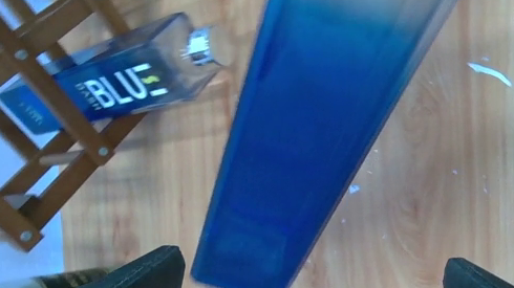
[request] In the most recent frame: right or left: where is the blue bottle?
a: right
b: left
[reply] a
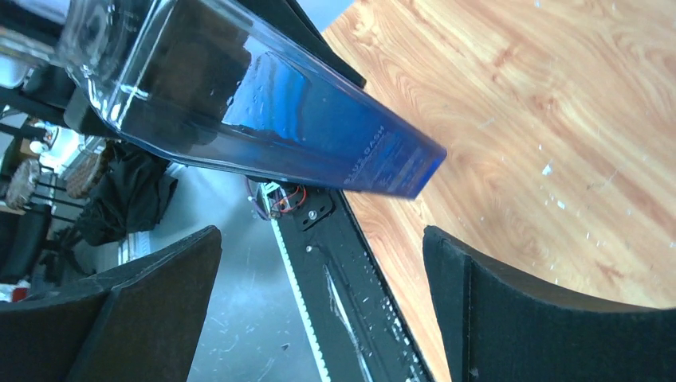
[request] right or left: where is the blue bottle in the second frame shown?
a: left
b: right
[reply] a
